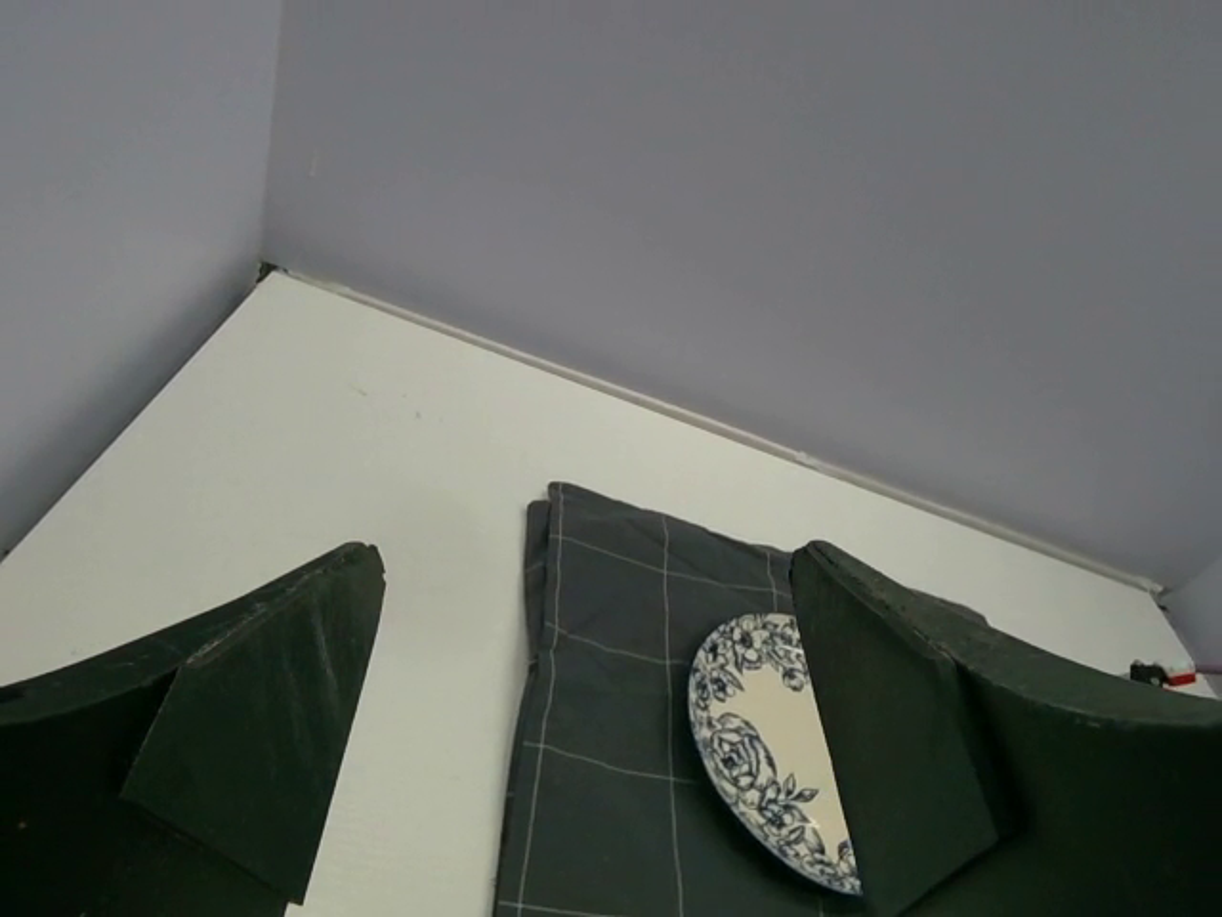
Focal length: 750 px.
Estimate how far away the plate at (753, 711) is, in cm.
53.4
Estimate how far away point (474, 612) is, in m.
0.52
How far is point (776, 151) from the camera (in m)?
0.66
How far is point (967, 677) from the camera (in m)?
0.08
